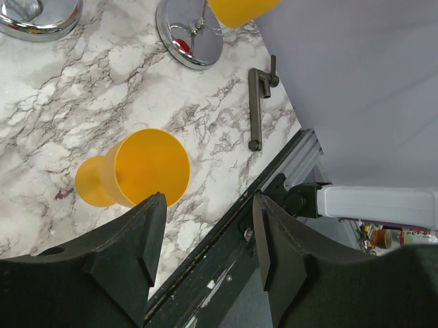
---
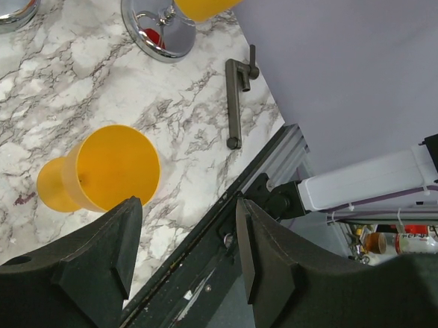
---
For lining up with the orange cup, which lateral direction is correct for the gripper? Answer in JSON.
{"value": "left"}
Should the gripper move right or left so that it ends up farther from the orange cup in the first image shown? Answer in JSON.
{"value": "right"}
